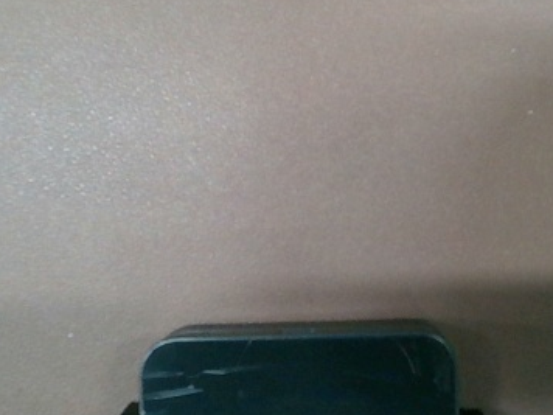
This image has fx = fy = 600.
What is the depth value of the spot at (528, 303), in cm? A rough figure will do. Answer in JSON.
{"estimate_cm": 14}
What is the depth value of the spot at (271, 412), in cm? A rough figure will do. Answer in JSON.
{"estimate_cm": 14}
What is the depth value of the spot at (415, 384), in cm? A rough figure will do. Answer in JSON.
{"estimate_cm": 13}
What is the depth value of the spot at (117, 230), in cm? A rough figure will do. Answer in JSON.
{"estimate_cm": 16}
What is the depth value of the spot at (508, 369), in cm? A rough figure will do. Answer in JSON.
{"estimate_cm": 14}
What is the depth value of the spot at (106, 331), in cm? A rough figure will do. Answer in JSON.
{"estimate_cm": 16}
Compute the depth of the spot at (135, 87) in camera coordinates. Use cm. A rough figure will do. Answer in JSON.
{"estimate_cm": 16}
